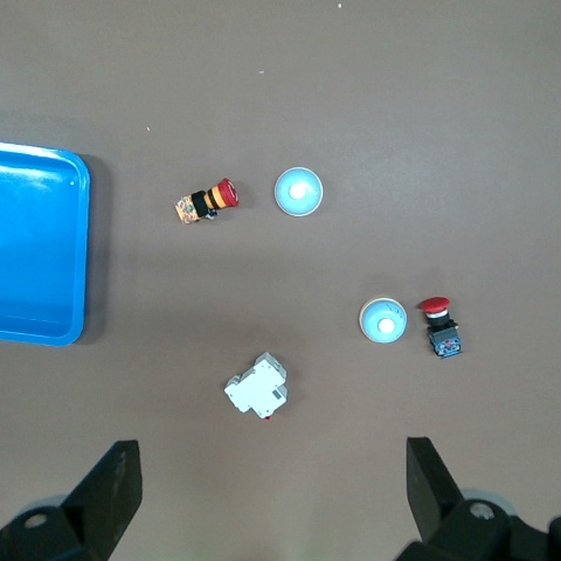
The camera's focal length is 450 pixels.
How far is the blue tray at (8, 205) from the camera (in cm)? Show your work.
True span: about 25.8 cm
Edge pixels: (0, 338), (9, 144)
Span in pixels = sqrt((9 - 0)^2 + (338 - 144)^2) = 194 px
Distance from the camera = focal length * true span / span in pixels = 450 * 25.8 / 194 = 59.8 cm
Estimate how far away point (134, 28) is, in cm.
57.8
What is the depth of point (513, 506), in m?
0.676
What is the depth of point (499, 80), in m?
0.580
